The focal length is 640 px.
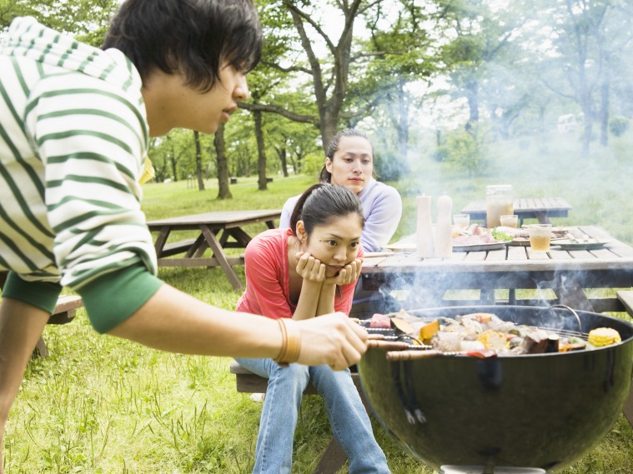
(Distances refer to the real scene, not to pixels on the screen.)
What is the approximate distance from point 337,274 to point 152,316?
5.36 ft

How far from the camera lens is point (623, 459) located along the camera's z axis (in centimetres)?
284

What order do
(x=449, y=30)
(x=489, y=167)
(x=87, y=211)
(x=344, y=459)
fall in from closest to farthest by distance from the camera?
(x=87, y=211), (x=344, y=459), (x=489, y=167), (x=449, y=30)

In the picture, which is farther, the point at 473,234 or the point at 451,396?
the point at 473,234

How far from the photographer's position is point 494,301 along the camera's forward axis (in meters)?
4.87

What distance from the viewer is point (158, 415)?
135 inches

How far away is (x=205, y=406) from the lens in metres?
3.36

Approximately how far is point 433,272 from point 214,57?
2.08 metres

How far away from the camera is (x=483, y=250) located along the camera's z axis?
358 centimetres

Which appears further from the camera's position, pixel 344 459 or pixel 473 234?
pixel 473 234

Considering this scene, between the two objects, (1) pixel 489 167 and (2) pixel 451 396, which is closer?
(2) pixel 451 396

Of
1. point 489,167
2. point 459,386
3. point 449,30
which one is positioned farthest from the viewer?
point 449,30

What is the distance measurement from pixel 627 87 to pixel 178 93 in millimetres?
26050

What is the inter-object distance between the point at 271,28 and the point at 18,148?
12820 millimetres

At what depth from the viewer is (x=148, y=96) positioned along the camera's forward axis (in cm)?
127

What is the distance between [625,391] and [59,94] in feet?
5.22

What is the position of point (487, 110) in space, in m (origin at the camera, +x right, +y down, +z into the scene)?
(8.91, -6.61, 33.10)

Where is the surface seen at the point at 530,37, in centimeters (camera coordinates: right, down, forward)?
(668, -626, 1986)

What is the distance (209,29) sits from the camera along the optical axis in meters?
1.24

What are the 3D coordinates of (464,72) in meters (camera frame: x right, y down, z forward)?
(4.14, -4.60, 17.71)

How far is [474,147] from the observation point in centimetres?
1699

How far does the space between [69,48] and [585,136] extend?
72.6 feet

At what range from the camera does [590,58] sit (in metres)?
21.3
